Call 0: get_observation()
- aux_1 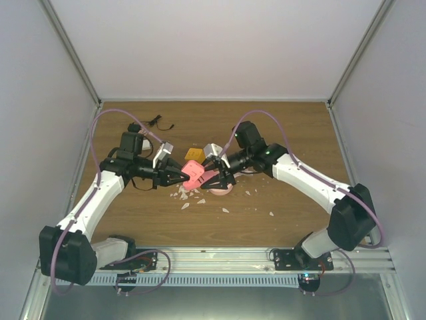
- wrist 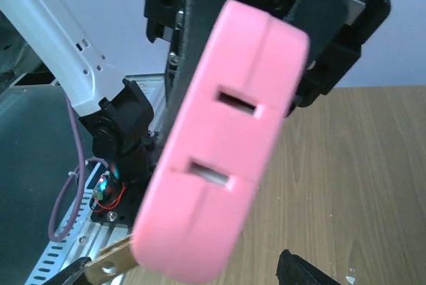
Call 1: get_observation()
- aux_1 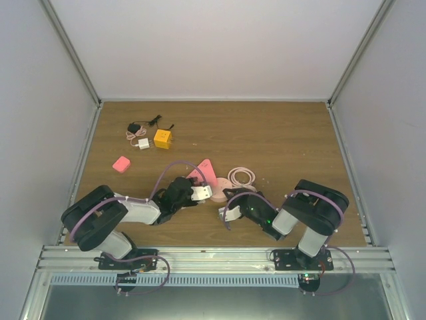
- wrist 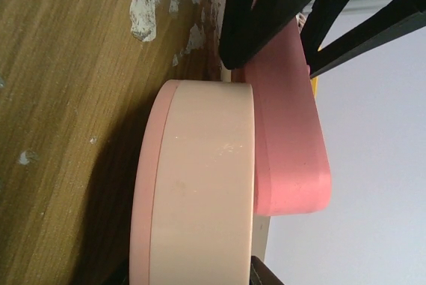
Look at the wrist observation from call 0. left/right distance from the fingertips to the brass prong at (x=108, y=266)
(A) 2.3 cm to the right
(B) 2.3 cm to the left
B
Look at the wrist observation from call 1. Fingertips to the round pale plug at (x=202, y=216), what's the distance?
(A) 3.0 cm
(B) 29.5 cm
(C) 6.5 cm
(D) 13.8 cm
A
